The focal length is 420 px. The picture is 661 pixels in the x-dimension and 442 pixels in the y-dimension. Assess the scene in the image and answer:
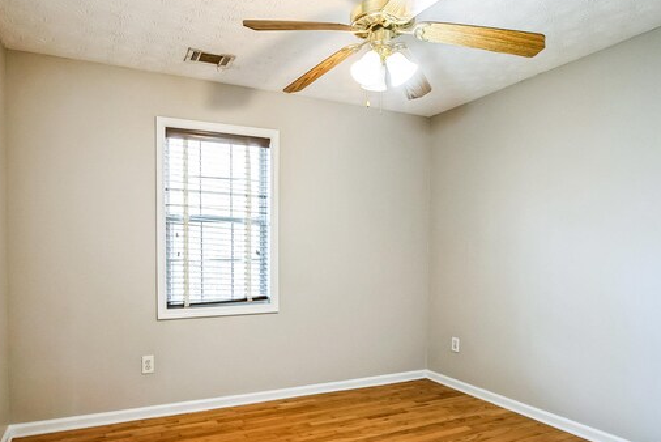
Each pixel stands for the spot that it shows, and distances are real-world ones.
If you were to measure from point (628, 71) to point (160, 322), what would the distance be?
11.6 feet

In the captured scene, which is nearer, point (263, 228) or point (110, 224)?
point (110, 224)

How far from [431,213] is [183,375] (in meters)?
2.74

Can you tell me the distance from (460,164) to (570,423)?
87.1 inches

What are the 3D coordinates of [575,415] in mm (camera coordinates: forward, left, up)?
(2961, -1678, -1344)

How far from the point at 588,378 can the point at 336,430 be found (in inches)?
68.3

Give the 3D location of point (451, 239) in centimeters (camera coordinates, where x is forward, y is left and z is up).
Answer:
(402, -112, -19)

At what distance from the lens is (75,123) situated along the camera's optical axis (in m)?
2.79

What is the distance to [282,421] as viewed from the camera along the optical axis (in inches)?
116

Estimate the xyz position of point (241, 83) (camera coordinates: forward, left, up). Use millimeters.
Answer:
(3310, 722, 1094)

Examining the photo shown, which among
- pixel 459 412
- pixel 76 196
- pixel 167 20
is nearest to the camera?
pixel 167 20

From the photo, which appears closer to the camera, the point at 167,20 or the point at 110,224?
the point at 167,20

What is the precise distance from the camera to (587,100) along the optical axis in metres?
2.99

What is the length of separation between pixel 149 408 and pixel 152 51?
8.28ft

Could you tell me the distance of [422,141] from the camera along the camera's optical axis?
14.0 feet

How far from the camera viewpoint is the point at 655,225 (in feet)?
8.63

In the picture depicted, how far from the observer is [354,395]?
3582 millimetres

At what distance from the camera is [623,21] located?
2563mm

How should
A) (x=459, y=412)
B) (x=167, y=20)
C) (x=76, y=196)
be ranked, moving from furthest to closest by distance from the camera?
(x=459, y=412), (x=76, y=196), (x=167, y=20)

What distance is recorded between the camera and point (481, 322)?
3669 millimetres

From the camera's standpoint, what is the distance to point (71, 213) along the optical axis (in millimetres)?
2749

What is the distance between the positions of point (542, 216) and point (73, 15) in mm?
3362
